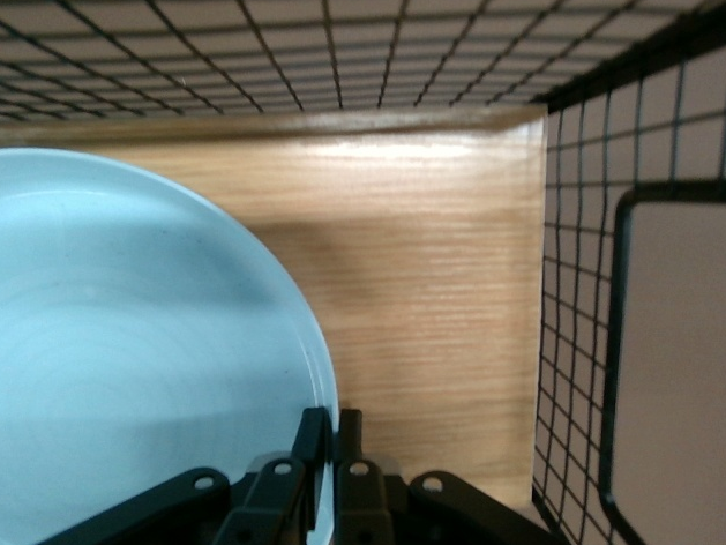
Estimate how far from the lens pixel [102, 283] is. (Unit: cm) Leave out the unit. 15.1
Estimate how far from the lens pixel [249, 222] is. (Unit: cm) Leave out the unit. 15.3
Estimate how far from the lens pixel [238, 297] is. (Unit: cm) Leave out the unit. 15.3
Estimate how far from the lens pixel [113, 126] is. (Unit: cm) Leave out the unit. 14.6
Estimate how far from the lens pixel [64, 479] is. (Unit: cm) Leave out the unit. 16.2
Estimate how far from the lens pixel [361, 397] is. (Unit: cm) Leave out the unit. 16.6
